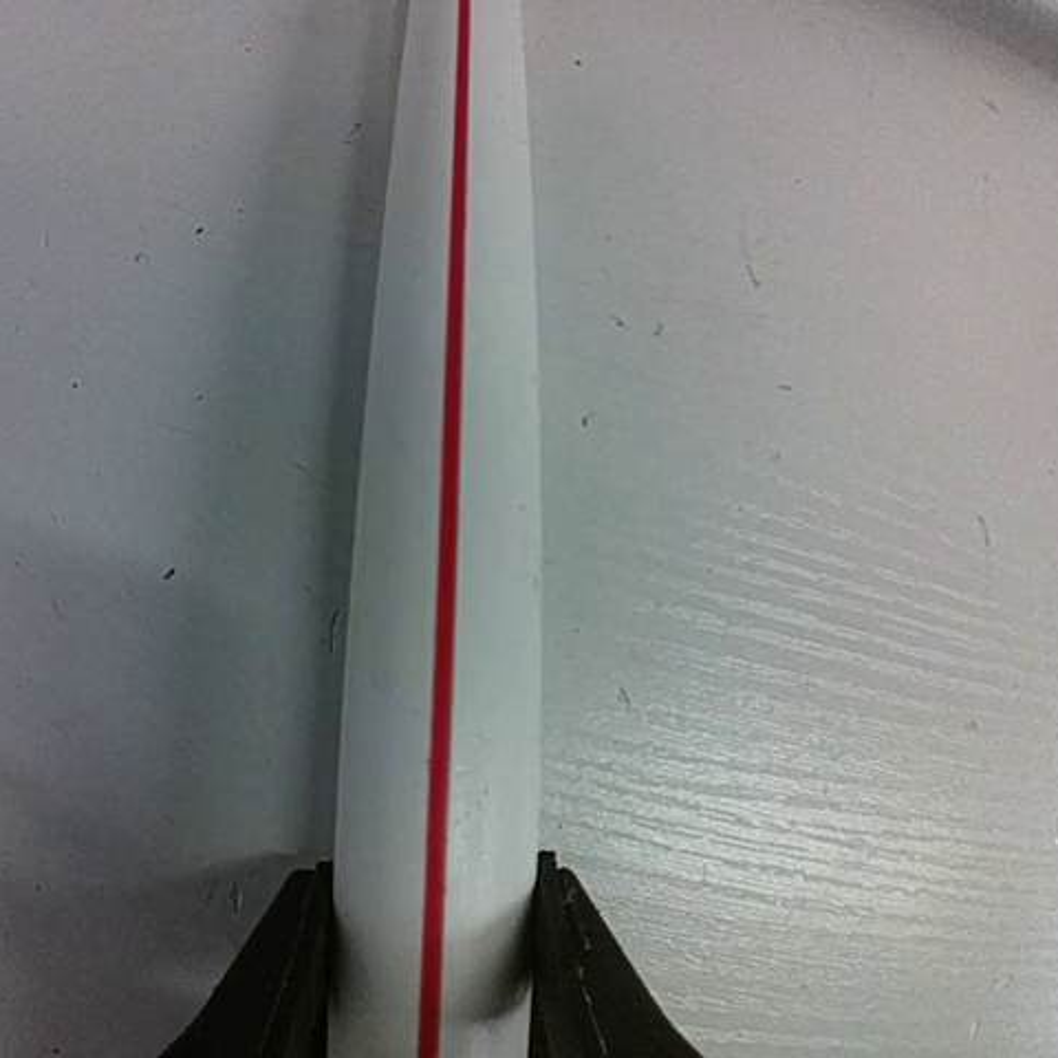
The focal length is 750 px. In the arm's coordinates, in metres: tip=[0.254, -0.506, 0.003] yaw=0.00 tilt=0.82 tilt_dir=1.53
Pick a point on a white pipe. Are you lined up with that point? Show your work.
White pipe: pixel (384, 776)
Going straight down, the gripper lands at: (438, 891)
Offset right in the image ≈ -0.007 m
Offset up in the image ≈ 0.017 m
Image right, in the arm's axes = (cos(yaw), sin(yaw)) = (cos(0.00), sin(0.00)) = (1.000, 0.000)
Image up, in the arm's axes = (-sin(yaw), cos(yaw)) = (0.000, 1.000)
Move = offset right · image right + offset up · image up = -0.007 · (1.000, 0.000) + 0.017 · (0.000, 1.000) = (-0.007, 0.017) m
Target = tip + move = (0.254, -0.506) + (-0.007, 0.017) = (0.247, -0.489) m
Length of the move = √((-0.007)² + 0.017²) = 0.018 m
Lined up (within 0.02 m)? 0.018 < 0.02, so yes
